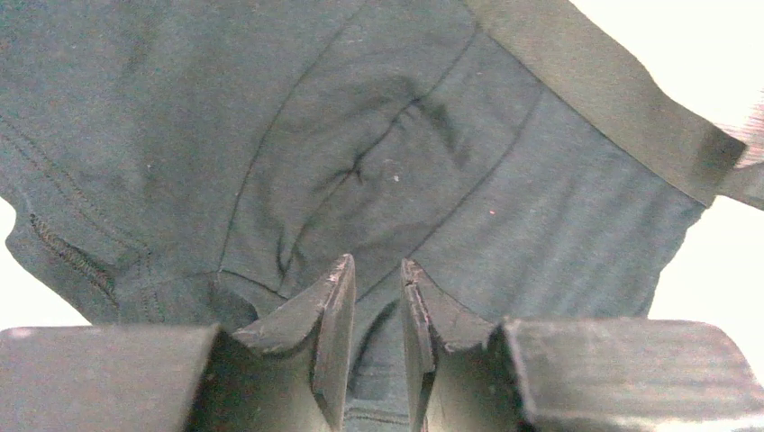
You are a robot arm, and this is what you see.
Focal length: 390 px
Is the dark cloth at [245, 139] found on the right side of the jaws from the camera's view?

No.

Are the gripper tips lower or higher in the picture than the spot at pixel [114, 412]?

Higher.

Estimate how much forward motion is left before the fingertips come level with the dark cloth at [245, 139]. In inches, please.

1.9 in.

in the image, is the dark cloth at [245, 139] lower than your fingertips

No.

